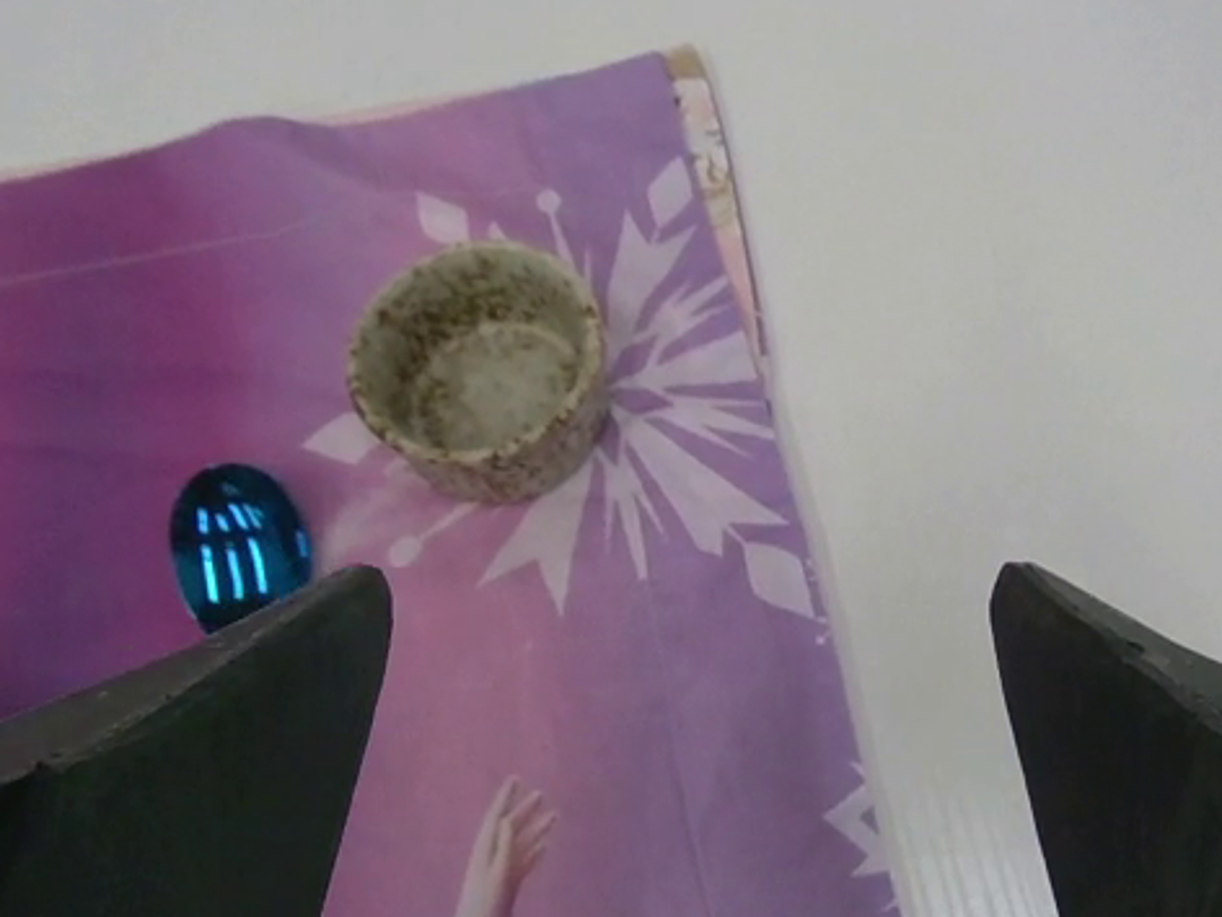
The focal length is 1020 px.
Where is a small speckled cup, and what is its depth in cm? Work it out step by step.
Position in the image: (475, 366)
Edges: (478, 244), (478, 501)
Span in the image = 501 − 244 = 257 px
Real span ≈ 7.4 cm
Depth = focal length × real span ÷ span in the image = 1020 × 7.4 ÷ 257 = 29.4 cm
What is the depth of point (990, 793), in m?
0.254
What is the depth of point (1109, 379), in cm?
30.5
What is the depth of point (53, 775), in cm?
7.5
